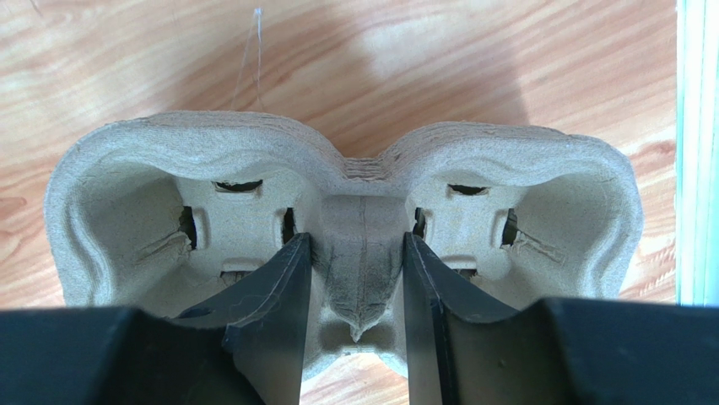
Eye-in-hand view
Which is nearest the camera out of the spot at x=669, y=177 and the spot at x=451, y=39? spot at x=451, y=39
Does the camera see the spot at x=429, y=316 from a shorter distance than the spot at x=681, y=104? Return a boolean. true
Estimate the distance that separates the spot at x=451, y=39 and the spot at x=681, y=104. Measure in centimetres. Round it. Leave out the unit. 14
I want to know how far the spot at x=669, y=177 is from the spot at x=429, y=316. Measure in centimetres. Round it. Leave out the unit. 23
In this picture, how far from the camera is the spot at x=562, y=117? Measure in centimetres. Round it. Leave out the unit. 20
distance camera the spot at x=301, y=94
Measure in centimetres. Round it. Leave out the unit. 18
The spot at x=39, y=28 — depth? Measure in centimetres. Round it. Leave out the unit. 16
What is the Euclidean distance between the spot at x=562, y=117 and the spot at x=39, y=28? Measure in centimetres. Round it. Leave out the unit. 25
